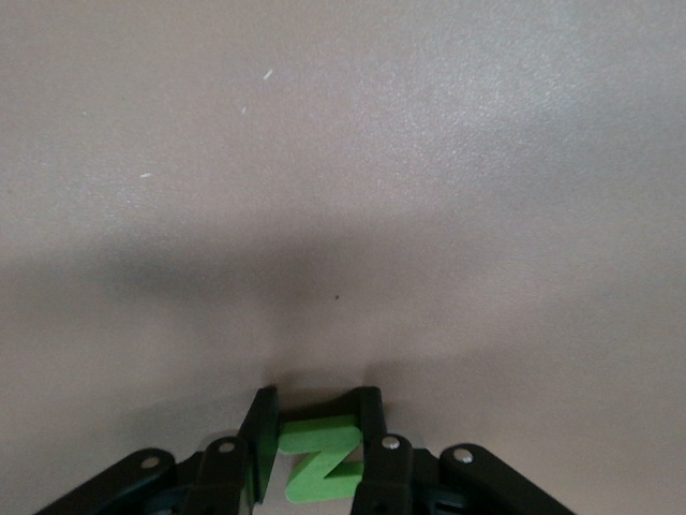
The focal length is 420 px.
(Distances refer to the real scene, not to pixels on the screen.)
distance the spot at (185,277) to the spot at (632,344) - 6 inches
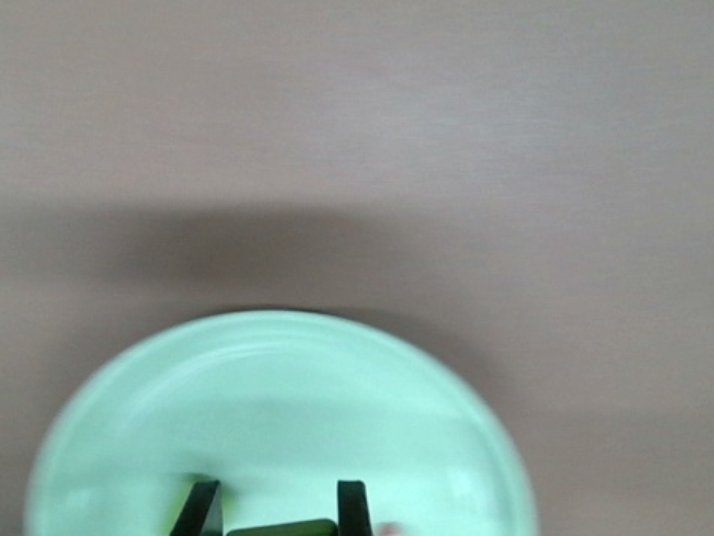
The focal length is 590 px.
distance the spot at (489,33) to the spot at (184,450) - 8 inches
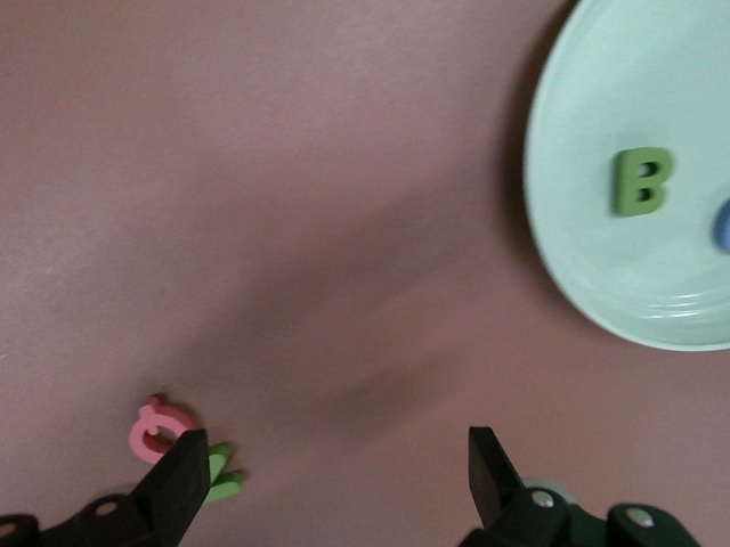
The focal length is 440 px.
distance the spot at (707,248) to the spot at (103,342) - 12 inches
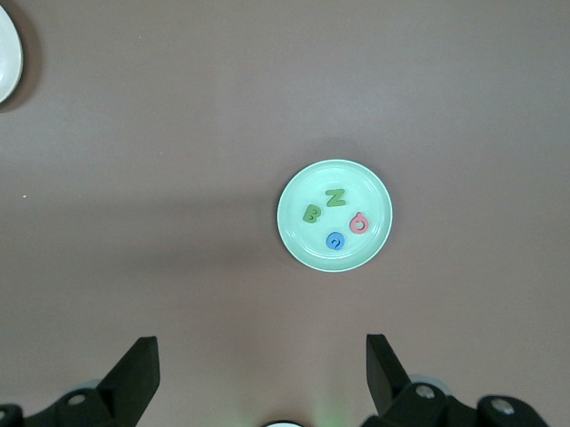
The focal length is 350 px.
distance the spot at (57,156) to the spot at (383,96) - 23 inches
